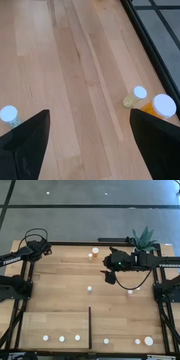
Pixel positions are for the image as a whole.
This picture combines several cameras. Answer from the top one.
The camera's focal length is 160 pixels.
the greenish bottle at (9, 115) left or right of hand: left
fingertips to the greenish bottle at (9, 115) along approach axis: 4.9 inches
